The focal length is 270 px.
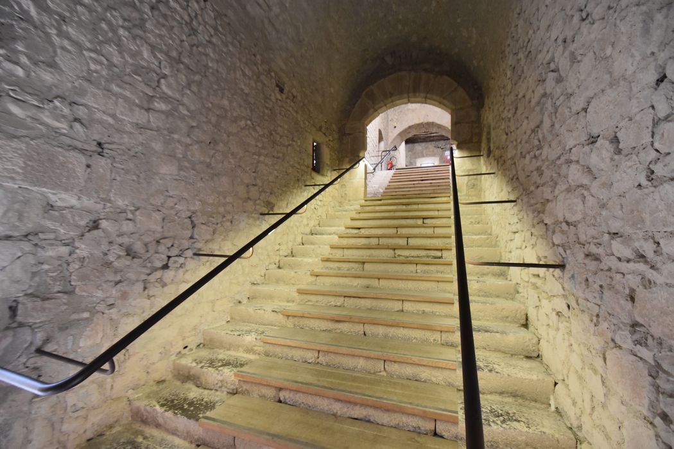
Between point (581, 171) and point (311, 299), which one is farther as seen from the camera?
point (311, 299)

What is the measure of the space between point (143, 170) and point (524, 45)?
303cm

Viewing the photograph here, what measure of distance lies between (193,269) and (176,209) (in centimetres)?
49

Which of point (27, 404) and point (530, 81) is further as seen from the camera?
point (530, 81)

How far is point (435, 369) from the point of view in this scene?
1687 mm

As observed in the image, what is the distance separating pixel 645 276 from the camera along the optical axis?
95cm

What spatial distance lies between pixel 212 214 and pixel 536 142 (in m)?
2.60

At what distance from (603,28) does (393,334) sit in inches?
79.8

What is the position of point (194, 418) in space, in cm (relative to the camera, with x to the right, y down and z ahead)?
(-84, 114, 159)

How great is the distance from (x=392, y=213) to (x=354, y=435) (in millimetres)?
2956

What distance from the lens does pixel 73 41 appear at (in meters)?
1.47

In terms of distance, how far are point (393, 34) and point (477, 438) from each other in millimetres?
5399

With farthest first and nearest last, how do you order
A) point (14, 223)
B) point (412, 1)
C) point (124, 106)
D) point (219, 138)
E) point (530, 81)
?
point (412, 1) > point (219, 138) > point (530, 81) > point (124, 106) > point (14, 223)

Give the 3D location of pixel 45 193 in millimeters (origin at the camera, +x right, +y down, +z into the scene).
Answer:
(-1482, -158, 1368)

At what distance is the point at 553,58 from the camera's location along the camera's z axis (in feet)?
5.32

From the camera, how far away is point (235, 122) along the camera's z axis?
2662 mm

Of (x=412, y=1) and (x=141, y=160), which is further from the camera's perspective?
(x=412, y=1)

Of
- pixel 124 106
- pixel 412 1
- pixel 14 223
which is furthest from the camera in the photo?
pixel 412 1

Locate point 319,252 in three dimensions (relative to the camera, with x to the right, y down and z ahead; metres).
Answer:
(-0.23, 0.36, 3.48)

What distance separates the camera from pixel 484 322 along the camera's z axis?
2.07 meters

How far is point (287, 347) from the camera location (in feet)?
6.68

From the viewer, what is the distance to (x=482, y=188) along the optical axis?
13.7 feet

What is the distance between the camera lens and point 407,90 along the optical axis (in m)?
5.01
